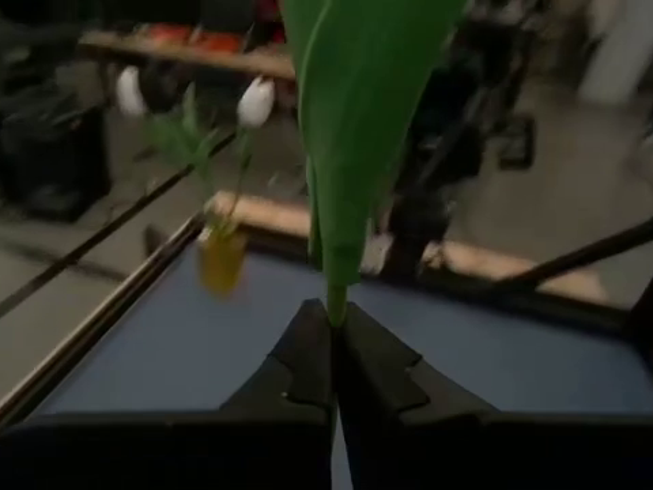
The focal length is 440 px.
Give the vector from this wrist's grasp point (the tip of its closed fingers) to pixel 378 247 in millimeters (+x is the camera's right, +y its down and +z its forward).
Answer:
(87, -16, 666)

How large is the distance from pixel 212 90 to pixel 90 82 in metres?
1.093

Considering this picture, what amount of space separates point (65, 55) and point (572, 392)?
14.458ft

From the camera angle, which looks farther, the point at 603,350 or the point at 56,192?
the point at 56,192

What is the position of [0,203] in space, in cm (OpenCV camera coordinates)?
(-183.0, -23.4, 234.0)

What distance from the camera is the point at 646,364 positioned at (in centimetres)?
64.9

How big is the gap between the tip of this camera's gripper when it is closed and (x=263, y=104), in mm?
399

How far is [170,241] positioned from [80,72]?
3.959m

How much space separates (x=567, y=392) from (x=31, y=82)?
4.261 m

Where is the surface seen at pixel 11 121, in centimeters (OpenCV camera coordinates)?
(-152.6, -59.8, 202.5)

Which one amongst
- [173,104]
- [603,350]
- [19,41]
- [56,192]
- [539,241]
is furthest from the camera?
[19,41]

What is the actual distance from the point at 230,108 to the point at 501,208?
2400 mm

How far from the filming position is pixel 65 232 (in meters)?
2.196

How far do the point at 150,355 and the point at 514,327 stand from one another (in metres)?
0.526

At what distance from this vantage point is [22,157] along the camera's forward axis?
2.125 meters

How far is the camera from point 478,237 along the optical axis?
8.835ft

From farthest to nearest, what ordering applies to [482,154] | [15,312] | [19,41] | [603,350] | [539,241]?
[19,41] → [539,241] → [15,312] → [603,350] → [482,154]

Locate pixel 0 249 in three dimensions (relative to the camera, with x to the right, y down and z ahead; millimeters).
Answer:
(-1562, 22, 1997)

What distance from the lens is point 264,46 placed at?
117.36 inches

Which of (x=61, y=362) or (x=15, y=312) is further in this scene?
(x=15, y=312)

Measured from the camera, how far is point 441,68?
0.422m

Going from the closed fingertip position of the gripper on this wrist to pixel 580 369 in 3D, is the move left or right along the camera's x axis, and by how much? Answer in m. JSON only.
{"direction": "right", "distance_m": 0.346}

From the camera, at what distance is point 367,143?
0.253 feet

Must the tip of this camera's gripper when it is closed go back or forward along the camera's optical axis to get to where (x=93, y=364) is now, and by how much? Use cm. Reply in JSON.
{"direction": "forward", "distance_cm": 39.9}

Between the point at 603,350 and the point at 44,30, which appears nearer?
the point at 603,350

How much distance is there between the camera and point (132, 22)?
9.953ft

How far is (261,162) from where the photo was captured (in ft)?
10.574
